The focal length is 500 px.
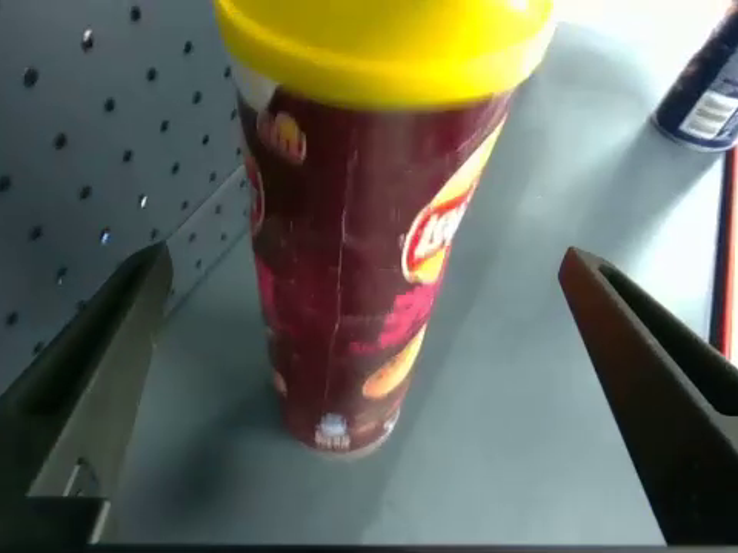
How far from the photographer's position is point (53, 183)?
7.12 inches

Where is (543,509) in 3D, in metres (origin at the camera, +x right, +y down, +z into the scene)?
(0.081, 0.109, 0.240)

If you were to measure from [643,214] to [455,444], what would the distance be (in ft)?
0.75

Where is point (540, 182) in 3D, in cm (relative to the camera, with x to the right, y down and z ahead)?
(12.7, -7.0, 38.9)

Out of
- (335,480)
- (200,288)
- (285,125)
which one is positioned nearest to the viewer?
(285,125)

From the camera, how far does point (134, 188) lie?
222mm

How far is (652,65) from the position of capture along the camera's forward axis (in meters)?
0.51

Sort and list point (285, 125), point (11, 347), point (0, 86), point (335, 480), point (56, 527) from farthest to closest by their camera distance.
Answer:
point (335, 480)
point (11, 347)
point (0, 86)
point (285, 125)
point (56, 527)

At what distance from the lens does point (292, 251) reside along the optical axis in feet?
0.41

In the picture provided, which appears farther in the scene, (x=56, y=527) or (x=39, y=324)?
(x=39, y=324)

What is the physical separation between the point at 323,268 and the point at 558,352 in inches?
8.35

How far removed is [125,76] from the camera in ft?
0.64

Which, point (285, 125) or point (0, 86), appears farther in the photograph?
point (0, 86)

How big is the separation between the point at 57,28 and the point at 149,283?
0.12 meters

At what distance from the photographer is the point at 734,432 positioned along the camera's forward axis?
0.258 ft

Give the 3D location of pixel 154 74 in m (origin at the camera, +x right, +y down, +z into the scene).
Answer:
(-0.092, -0.086, 0.211)

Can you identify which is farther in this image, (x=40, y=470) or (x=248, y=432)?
(x=248, y=432)

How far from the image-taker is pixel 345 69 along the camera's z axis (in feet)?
0.28

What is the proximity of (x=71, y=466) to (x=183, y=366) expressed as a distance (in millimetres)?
208

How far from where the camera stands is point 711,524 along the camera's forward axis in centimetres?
8.1

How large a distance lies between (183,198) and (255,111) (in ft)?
0.58

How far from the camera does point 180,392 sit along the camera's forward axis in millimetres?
261

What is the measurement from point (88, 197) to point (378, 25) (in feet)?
0.54
